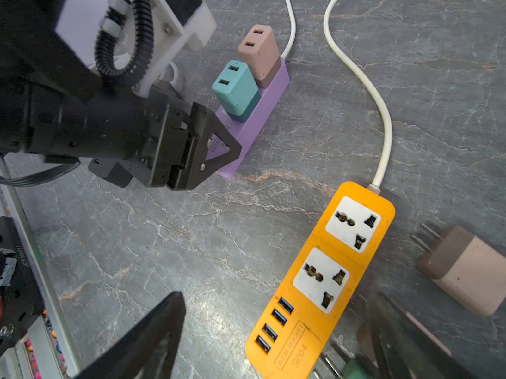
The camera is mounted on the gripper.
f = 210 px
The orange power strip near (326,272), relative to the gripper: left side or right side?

right

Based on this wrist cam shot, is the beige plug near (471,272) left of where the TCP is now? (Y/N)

N

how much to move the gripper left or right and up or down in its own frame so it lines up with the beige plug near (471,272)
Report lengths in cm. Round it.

right by 14 centimetres / down by 3 centimetres

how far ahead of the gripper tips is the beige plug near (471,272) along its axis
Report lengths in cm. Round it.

roughly 4 centimetres

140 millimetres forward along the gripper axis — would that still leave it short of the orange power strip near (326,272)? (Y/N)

N

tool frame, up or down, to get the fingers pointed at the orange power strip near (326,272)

down

